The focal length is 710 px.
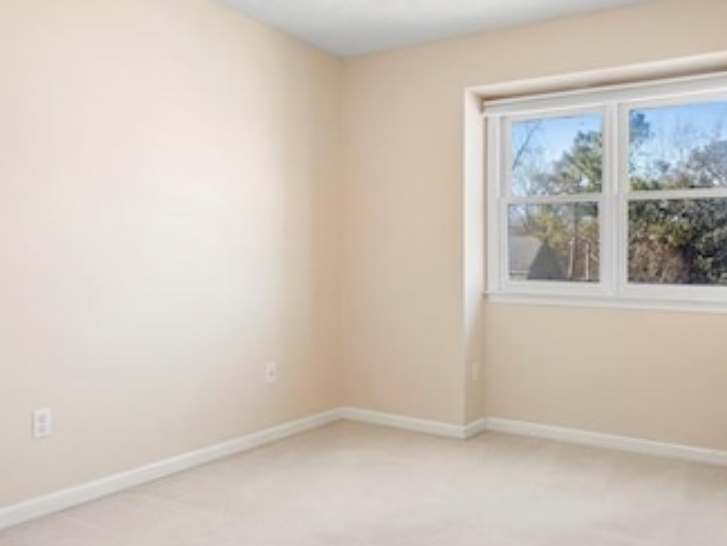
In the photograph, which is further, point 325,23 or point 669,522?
point 325,23

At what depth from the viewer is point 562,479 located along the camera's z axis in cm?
349

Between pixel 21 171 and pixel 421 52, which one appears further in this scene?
pixel 421 52

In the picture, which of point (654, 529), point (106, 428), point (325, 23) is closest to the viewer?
point (654, 529)

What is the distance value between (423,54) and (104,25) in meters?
1.97

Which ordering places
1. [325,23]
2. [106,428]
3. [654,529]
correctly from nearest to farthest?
1. [654,529]
2. [106,428]
3. [325,23]

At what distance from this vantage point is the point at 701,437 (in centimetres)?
373

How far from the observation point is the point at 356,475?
12.0ft

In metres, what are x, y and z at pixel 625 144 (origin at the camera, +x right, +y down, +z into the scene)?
(1.56, -0.76, 4.05)

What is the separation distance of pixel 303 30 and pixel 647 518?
3285mm

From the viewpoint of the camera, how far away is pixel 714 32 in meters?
3.44

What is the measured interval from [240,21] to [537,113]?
1859 mm

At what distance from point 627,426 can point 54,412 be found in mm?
2983

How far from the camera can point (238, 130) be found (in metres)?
4.11

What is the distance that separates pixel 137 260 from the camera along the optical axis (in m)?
3.56

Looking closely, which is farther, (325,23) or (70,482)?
(325,23)

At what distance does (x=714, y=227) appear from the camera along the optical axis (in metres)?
3.79

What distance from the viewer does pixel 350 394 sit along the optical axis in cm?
488

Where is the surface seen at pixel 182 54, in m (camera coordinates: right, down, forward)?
(-0.93, -1.13, 3.75)

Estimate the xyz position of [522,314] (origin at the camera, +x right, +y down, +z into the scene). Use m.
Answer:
(1.02, 0.26, 4.42)

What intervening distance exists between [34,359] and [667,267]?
327cm

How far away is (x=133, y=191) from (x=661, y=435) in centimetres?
310

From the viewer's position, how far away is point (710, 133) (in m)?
3.79
